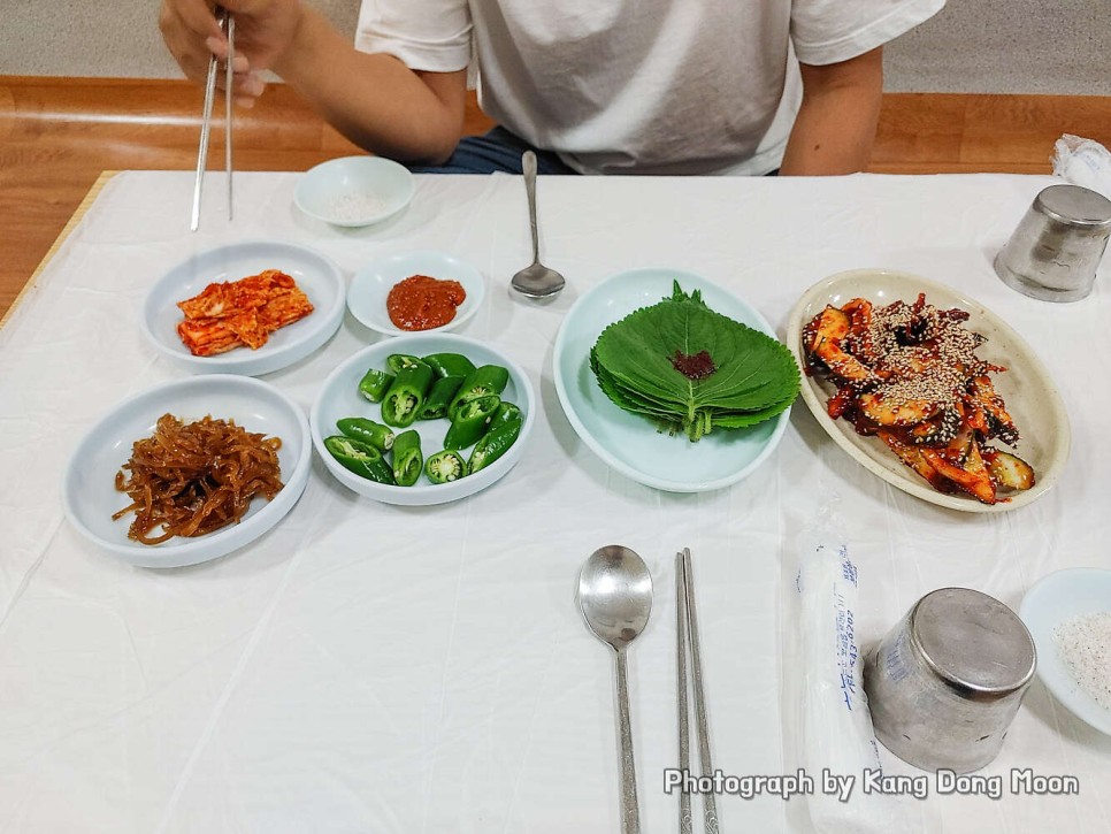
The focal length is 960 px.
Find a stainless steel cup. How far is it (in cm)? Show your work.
Position in the image: (949, 680)
Edges: (910, 763), (990, 597)
Apparent size = √((990 - 910)² + (763 - 597)²) = 184 px
Physical size ≈ 8.9 cm
Depth = focal length × physical size / apparent size = 960 × 8.9 / 184 = 46.4 cm
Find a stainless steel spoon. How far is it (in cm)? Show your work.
Position in the image: (618, 629)
Edges: (611, 544), (631, 832)
Apparent size = √((631 - 611)² + (832 - 544)²) = 289 px
Physical size ≈ 16.2 cm
Depth = focal length × physical size / apparent size = 960 × 16.2 / 289 = 53.8 cm
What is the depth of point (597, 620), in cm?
53.1
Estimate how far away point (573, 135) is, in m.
0.88
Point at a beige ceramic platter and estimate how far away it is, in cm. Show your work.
Position in the image: (996, 350)
Edges: (801, 299), (1065, 460)
Apparent size = √((1065 - 801)² + (460 - 299)²) = 309 px
Physical size ≈ 20.3 cm
Depth = focal length × physical size / apparent size = 960 × 20.3 / 309 = 63.1 cm
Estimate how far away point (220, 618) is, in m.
0.54
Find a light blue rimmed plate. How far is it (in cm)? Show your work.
Position in the image: (637, 430)
Edges: (587, 292), (718, 488)
Apparent size = √((718 - 587)² + (488 - 292)²) = 236 px
Physical size ≈ 15.3 cm
Depth = focal length × physical size / apparent size = 960 × 15.3 / 236 = 62.2 cm
